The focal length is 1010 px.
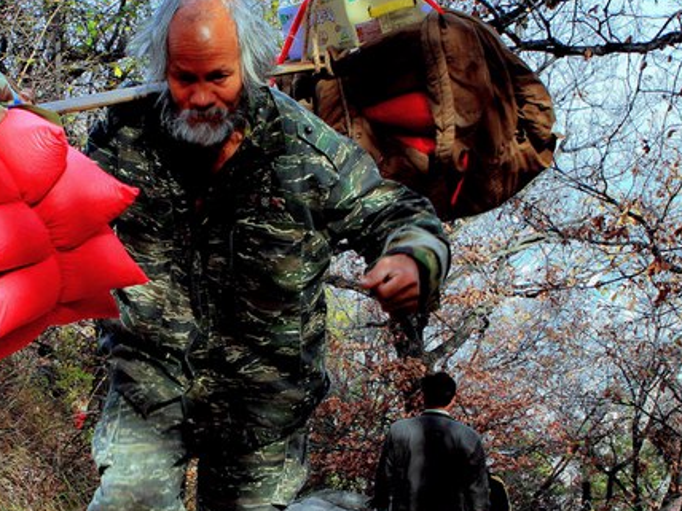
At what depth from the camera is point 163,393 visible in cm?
298

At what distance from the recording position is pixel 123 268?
8.81 ft

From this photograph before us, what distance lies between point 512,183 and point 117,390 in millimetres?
1714

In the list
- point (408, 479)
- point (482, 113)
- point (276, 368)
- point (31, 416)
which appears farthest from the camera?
point (31, 416)

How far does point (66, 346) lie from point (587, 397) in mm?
11380

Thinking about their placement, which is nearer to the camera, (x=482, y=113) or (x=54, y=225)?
(x=54, y=225)

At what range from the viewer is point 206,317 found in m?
3.03

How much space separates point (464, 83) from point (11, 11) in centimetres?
547

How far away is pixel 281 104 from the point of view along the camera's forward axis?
3.03m

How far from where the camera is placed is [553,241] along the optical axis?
12881 millimetres

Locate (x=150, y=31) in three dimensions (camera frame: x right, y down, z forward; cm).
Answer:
(-56, -65, 295)

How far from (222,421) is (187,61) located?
1.07m

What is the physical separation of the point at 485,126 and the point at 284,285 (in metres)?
1.15

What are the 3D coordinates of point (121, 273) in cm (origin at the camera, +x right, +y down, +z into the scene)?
(-59, 5, 269)

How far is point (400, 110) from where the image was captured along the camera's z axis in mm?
3712

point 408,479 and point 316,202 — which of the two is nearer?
point 316,202

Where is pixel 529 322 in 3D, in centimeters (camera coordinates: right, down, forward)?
(328, 119, 1819)

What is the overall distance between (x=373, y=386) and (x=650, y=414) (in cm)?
439

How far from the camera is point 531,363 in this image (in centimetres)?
1815

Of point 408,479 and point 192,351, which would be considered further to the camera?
point 408,479

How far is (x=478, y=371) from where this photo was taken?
51.0ft

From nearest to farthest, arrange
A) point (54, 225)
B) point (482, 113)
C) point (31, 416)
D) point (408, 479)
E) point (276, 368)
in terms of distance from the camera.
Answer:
point (54, 225), point (276, 368), point (482, 113), point (408, 479), point (31, 416)

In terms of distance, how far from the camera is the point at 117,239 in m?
2.70
